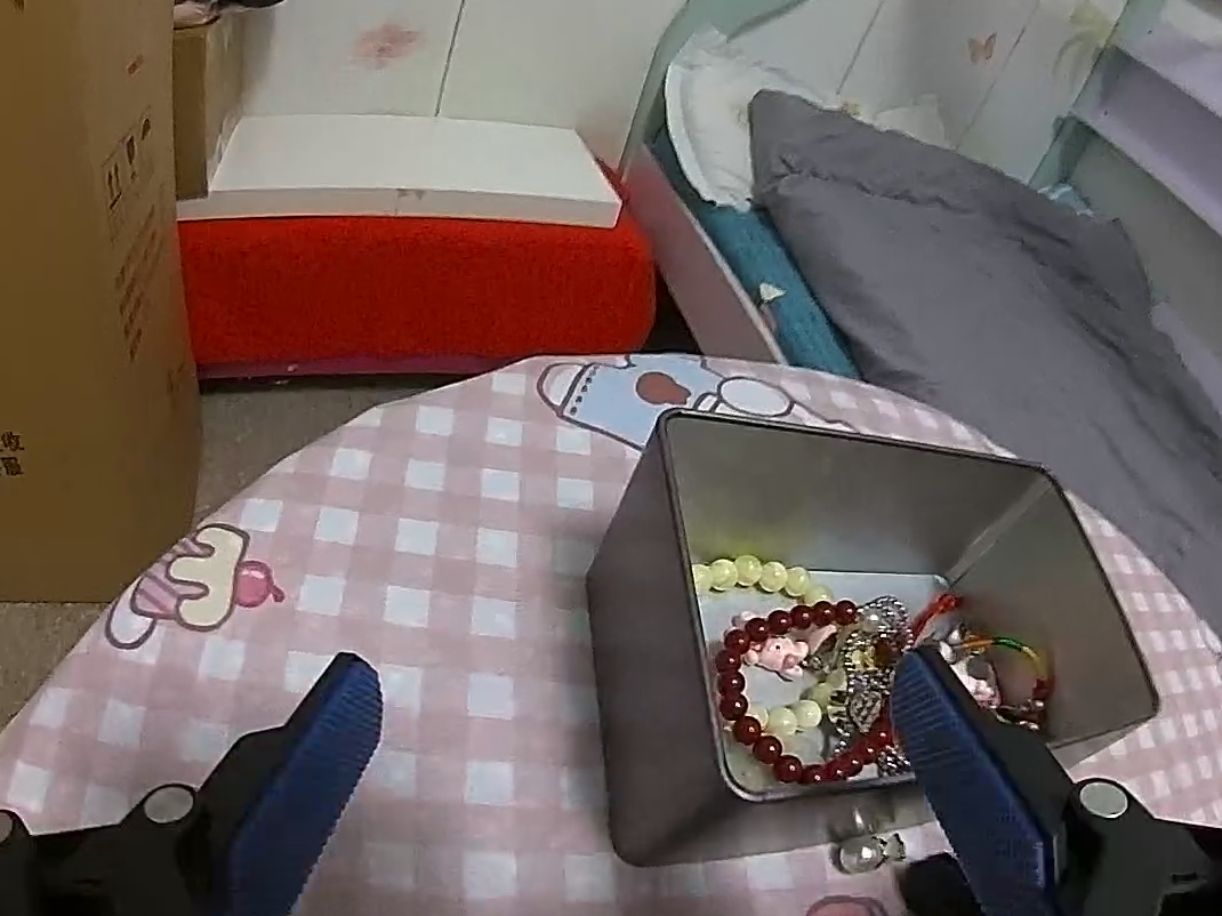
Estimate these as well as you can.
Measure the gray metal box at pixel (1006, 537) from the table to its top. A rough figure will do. 7 cm
